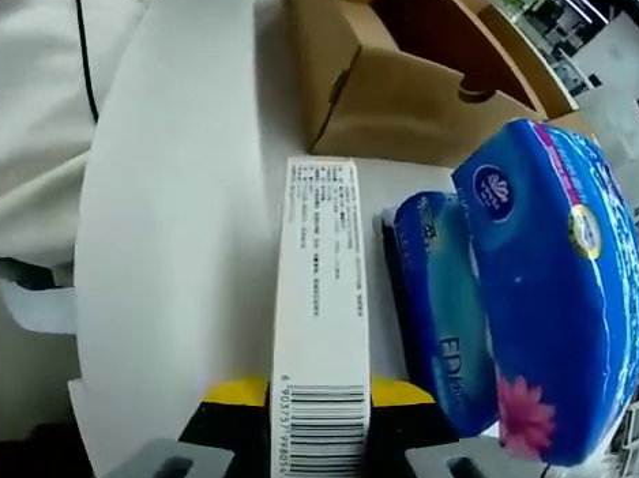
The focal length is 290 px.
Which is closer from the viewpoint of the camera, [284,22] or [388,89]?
[388,89]

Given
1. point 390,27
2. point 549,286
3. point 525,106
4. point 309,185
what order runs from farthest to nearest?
point 390,27, point 525,106, point 309,185, point 549,286

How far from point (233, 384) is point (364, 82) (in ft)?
0.488

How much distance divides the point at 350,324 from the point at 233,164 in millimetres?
129

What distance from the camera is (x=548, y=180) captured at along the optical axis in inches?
2.96

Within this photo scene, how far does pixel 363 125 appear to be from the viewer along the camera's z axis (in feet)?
0.541

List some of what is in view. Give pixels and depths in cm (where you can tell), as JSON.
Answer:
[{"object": "white shirt", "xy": [0, 93]}, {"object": "long white carton", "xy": [320, 297], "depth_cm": 9.5}]

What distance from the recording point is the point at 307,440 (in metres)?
0.070

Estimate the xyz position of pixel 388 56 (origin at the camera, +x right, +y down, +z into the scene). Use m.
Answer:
(0.034, -0.087, 0.114)

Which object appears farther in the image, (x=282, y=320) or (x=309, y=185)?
(x=309, y=185)

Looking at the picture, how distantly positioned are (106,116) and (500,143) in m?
0.246

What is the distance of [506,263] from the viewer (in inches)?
3.77

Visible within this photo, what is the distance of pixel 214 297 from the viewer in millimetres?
145

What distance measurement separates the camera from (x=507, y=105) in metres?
0.146

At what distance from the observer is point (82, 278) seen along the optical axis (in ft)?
0.407

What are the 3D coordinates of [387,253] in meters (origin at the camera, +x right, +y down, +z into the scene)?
(0.044, 0.009, 0.180)

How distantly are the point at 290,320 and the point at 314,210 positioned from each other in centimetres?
4.3

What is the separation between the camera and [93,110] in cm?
15.9
